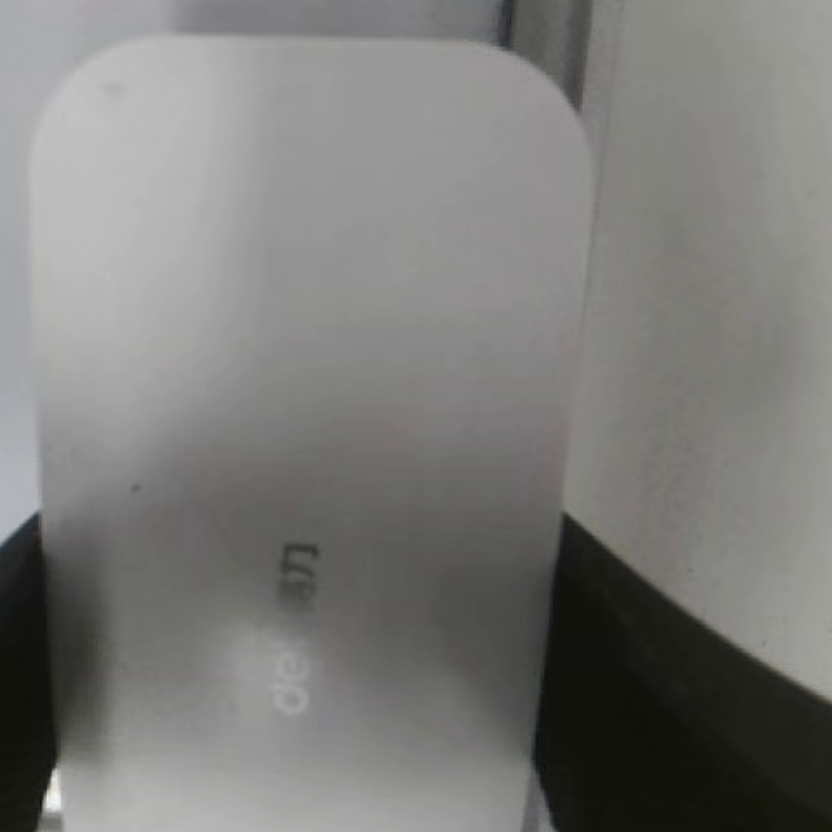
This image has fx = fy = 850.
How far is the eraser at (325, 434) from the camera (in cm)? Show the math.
True size ≈ 5.8 cm
Edge pixels: (40, 434), (565, 434)
Size in the image = 565 - 40 = 525 px
Depth = focal length × true size / size in the image = 850 × 5.8 / 525 = 9.4 cm
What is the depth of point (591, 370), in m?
0.165
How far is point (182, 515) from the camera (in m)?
0.096
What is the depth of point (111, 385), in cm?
9.4
